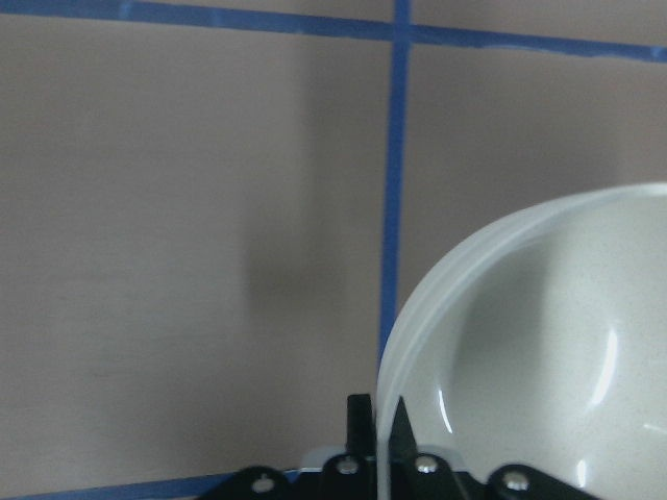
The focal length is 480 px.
depth of the point at (300, 128) - 10.0 inches
3D distance between the point at (552, 461) and the point at (300, 128) - 7.9 inches
depth to the point at (161, 255) - 9.5 inches
the point at (177, 76) camera distance - 9.3 inches
camera-to-point at (49, 173) distance - 8.9 inches
distant one of the point at (270, 477), the point at (639, 43) - The point at (639, 43)
